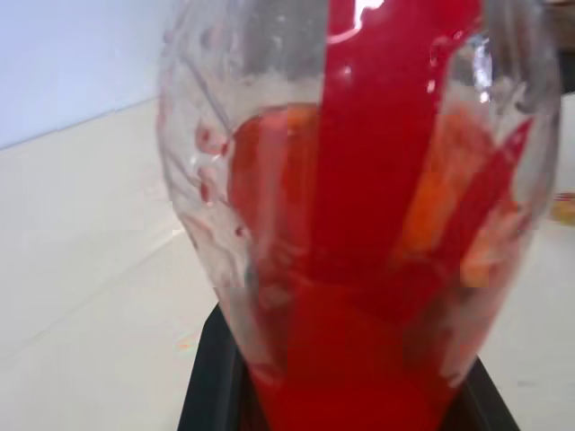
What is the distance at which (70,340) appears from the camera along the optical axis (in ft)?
0.672

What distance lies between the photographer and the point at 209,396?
0.061 meters

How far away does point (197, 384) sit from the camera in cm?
6.4

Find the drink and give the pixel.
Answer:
(359,270)

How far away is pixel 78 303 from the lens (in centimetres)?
23.0

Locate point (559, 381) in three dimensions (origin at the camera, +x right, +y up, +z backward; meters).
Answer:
(0.125, -0.076, -0.161)

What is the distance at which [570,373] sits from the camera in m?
0.163

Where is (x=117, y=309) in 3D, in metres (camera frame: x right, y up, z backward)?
(-0.108, -0.059, -0.223)

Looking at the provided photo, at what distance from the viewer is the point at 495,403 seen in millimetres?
67

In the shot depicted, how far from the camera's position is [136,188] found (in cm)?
35.4

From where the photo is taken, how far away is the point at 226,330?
0.216ft
